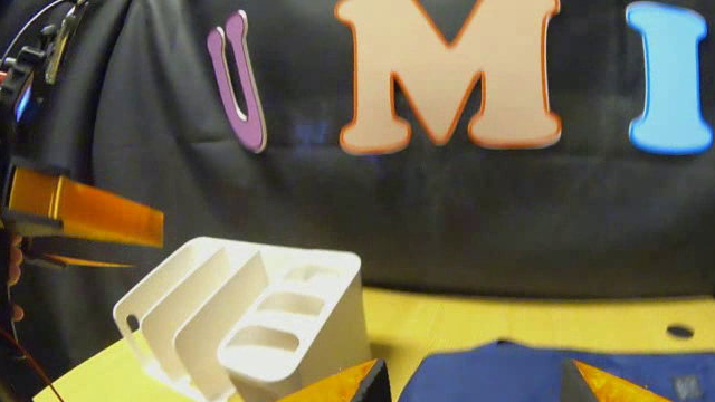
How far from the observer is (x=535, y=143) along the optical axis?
1.718ft

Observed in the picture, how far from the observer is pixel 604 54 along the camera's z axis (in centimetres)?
43.4

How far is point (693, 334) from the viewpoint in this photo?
1.257 ft

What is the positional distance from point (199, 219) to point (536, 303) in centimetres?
83.6

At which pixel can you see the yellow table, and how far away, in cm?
(547, 317), 55.5 cm

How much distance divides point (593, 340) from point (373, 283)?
1.504 feet

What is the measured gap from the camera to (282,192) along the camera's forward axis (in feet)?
2.454

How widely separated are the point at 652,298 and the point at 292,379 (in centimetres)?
71.0

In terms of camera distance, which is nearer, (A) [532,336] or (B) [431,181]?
(A) [532,336]

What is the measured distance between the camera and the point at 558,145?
0.509 m

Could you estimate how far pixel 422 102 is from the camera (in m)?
0.575

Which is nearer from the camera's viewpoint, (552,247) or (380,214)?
(552,247)

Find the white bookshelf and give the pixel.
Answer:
[257, 328]

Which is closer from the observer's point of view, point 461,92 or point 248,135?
point 461,92

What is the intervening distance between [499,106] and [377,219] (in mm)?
327

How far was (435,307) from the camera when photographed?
640 millimetres

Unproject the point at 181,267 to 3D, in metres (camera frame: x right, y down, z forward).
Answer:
(-0.309, 0.116, 0.550)

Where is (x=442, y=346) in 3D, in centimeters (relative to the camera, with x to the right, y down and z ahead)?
(11.9, 25.7, 50.4)

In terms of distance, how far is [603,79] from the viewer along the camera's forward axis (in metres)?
0.446
